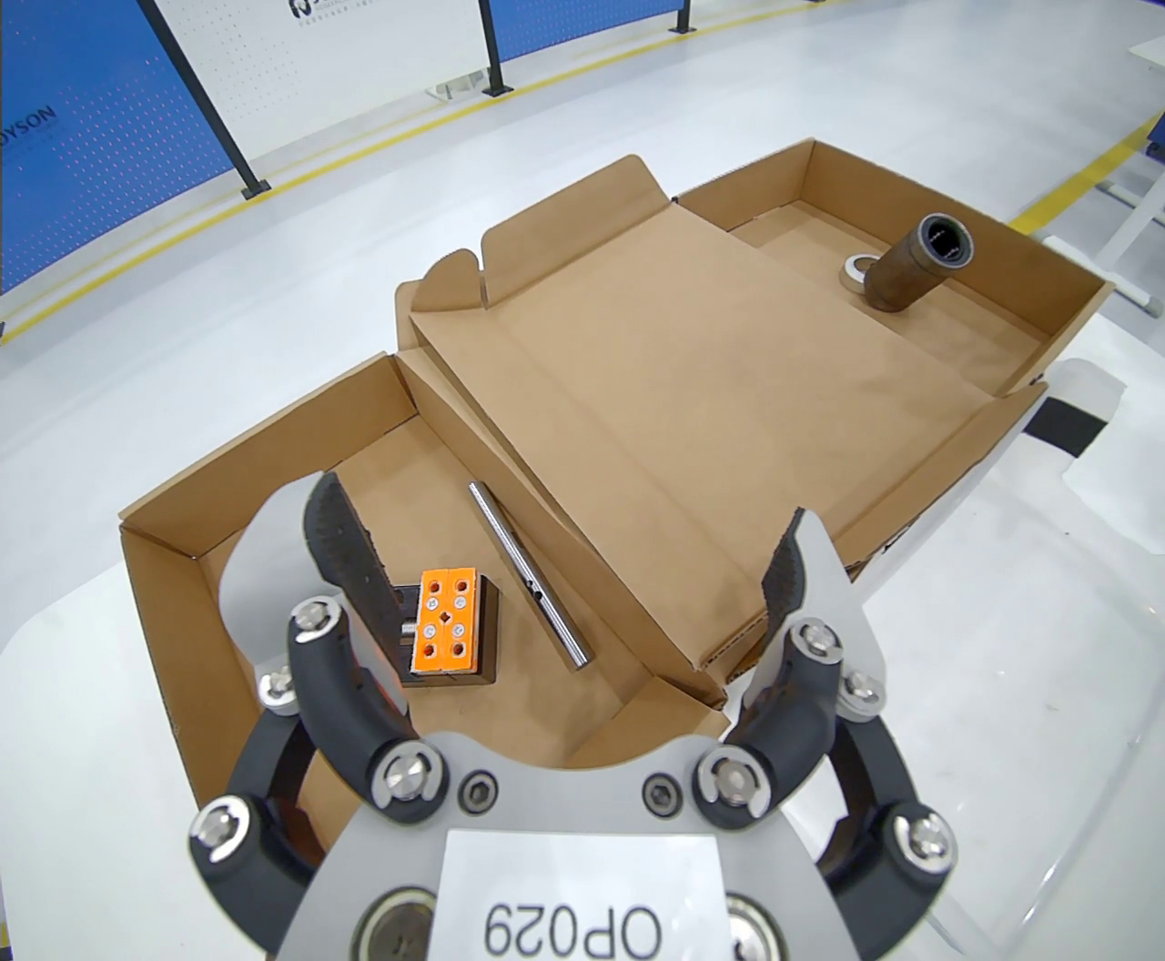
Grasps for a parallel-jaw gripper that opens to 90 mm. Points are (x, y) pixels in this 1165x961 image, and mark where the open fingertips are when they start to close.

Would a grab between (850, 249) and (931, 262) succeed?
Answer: No

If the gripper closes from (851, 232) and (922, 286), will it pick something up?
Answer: No

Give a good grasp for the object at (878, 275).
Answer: [[877, 247], [973, 262]]

